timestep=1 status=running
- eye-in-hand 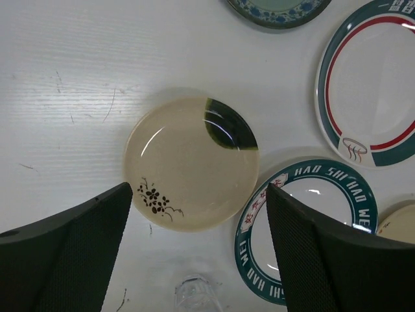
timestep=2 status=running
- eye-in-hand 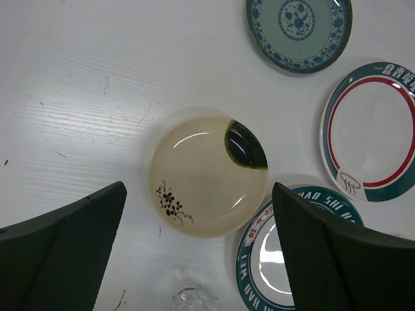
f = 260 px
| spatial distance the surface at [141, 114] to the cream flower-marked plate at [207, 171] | 10.5 centimetres. |
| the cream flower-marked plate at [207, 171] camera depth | 31.9 centimetres. |
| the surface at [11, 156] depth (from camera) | 27.4 centimetres. |
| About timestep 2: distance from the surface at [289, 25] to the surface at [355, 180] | 23.4 centimetres. |
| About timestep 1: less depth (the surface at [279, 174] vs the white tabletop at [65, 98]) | The white tabletop at [65, 98]. |
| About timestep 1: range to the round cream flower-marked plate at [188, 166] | 28.8 centimetres. |
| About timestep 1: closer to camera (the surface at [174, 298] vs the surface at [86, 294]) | The surface at [86, 294]. |
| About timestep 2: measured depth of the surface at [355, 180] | 36.5 centimetres. |
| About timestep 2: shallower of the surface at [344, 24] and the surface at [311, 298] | The surface at [311, 298]. |
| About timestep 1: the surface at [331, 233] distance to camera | 7.6 centimetres. |
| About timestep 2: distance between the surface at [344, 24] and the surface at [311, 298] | 37.1 centimetres. |
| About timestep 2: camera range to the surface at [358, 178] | 36.7 centimetres. |
